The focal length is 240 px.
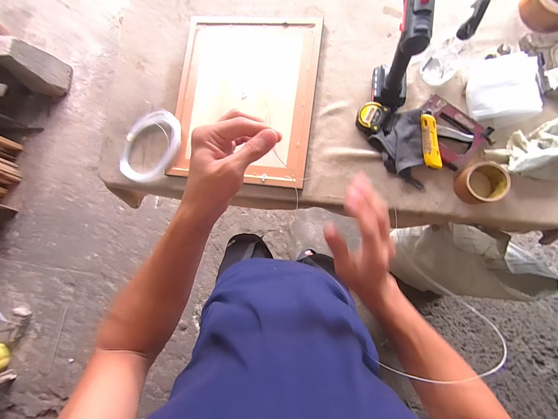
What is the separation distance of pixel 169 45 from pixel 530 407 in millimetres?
2154

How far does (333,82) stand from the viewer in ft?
2.11

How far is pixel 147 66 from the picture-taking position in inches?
28.17

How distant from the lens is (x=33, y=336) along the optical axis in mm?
1547

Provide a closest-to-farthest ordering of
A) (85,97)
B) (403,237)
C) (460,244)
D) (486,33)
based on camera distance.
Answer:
(486,33) → (460,244) → (403,237) → (85,97)

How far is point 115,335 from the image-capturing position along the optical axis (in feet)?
0.91

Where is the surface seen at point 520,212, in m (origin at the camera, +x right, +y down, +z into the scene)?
(0.562, 0.006, 0.560)

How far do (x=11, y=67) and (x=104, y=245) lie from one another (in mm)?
1149

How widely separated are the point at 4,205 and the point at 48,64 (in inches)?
39.04

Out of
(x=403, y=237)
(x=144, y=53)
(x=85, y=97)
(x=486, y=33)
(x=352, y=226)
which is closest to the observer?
(x=486, y=33)

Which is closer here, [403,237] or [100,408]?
[100,408]

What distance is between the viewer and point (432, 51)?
1.942 ft

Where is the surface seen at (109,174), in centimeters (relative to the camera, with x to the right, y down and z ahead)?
(-48.9, -10.0, 69.6)

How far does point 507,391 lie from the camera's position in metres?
1.18

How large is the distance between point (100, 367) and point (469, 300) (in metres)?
1.56

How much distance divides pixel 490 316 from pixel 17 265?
2.85 m

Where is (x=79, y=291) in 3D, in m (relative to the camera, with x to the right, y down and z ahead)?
(-1.291, 0.533, 1.563)

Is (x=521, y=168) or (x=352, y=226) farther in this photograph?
(x=352, y=226)

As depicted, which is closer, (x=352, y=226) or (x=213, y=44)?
(x=213, y=44)

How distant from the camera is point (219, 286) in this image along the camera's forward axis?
1.646 feet

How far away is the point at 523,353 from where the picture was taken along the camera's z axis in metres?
1.20

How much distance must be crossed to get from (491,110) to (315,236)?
93.8 cm

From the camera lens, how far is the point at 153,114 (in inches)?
26.45
